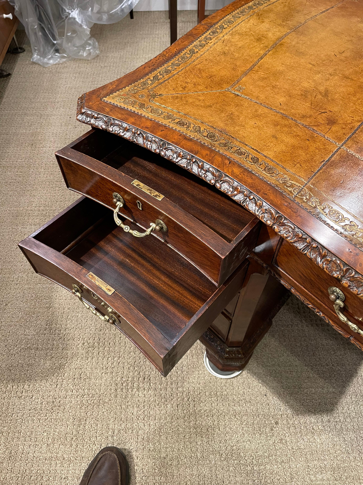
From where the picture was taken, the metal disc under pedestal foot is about 1.44 meters away.
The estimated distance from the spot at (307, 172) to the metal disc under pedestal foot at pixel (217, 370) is 0.69 meters.
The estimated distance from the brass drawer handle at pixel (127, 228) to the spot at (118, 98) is 0.28 meters.
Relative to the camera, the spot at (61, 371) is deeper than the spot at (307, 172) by 0.50 meters.
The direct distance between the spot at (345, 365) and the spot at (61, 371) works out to 0.78 meters.
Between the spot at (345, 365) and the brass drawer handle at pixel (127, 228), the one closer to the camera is the brass drawer handle at pixel (127, 228).
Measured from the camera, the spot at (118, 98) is 1.10 meters away.
